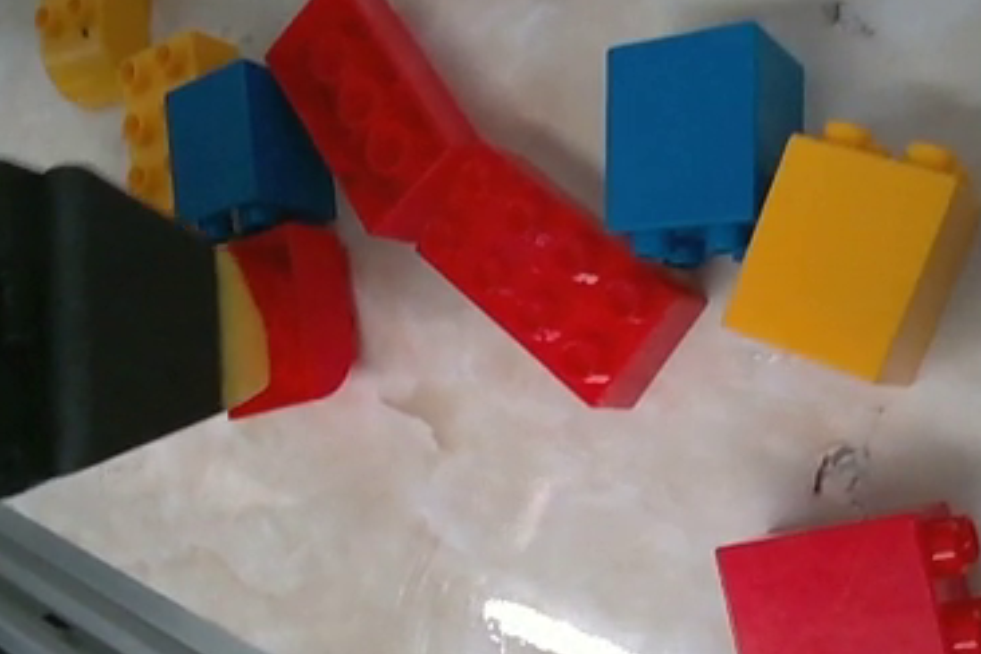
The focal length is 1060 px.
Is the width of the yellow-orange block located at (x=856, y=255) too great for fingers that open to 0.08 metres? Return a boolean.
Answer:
false
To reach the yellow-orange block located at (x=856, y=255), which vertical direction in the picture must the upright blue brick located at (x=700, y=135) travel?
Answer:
down
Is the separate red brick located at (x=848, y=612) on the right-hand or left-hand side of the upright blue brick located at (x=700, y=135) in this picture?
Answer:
right
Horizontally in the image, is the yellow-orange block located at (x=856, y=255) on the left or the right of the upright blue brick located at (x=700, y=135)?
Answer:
right
